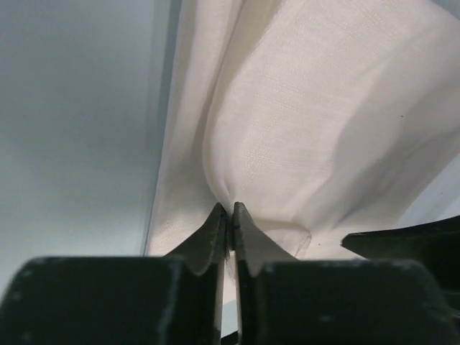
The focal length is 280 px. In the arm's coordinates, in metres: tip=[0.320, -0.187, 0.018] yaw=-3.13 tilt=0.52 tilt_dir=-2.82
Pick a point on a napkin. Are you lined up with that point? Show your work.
Napkin: at (316, 122)
Going straight down, the gripper lands at: (224, 201)
Offset right in the picture ≈ 0.056 m
Offset up in the picture ≈ 0.033 m
Picture right, in the arm's axes = (cos(yaw), sin(yaw)) = (cos(-3.13), sin(-3.13)) = (-1.000, -0.012)
Picture up, in the arm's axes = (-sin(yaw), cos(yaw)) = (0.012, -1.000)
Move = offset right × picture right + offset up × picture up = 0.056 × (-1.000, -0.012) + 0.033 × (0.012, -1.000) = (-0.056, -0.034) m
Goal = tip + move = (0.320, -0.187) + (-0.056, -0.034) = (0.264, -0.221) m
Distance to move = √((-0.056)² + (-0.034)²) = 0.066 m
Lined up (within 0.02 m)? 0.066 ≥ 0.02, so no
